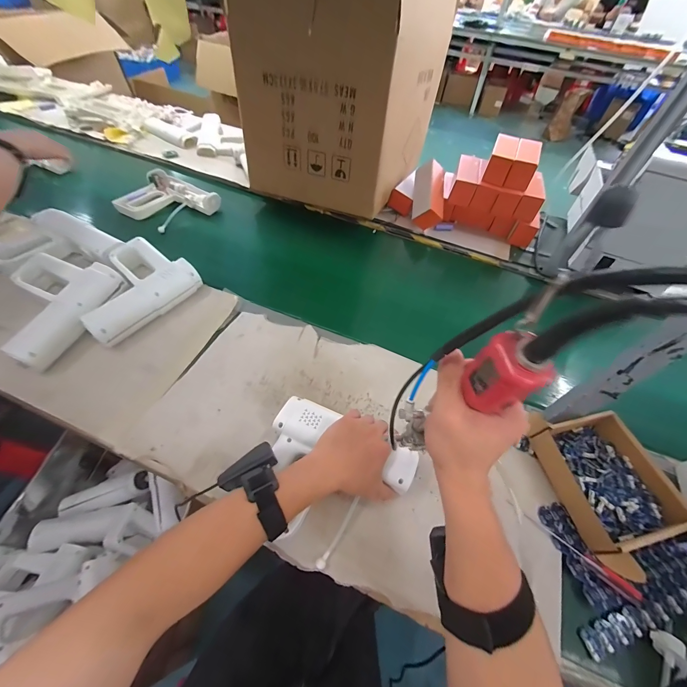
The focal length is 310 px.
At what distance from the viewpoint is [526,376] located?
7.66 inches

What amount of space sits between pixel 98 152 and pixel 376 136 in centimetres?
109.6

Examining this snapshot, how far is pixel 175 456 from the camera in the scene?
47.9cm

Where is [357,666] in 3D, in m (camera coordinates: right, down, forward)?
(0.021, 0.500, 0.486)

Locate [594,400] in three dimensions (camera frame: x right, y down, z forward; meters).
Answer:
(0.365, 0.083, 0.453)

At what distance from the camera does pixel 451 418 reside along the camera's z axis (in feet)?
0.823

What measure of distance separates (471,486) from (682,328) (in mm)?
308

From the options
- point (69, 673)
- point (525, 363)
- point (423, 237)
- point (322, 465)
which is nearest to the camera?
point (525, 363)

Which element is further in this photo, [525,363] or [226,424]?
[226,424]

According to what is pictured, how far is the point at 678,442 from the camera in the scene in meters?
0.804

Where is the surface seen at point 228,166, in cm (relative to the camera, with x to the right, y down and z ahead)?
(-37.7, -57.9, 102.4)

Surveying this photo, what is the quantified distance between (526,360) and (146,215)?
959 mm

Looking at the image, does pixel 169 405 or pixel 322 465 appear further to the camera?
pixel 169 405

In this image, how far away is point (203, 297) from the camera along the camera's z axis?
25.62 inches

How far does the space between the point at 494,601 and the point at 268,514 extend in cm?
21.8

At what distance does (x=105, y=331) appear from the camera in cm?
54.6

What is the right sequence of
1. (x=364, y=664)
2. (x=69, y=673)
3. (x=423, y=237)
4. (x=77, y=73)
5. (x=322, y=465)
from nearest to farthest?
(x=69, y=673)
(x=322, y=465)
(x=364, y=664)
(x=423, y=237)
(x=77, y=73)

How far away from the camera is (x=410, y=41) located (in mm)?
614

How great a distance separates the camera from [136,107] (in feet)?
3.934

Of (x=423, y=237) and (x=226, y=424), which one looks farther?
(x=423, y=237)

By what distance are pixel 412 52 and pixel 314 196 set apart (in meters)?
0.354

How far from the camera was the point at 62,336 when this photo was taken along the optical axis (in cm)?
54.9

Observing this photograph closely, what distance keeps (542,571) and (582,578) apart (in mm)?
49
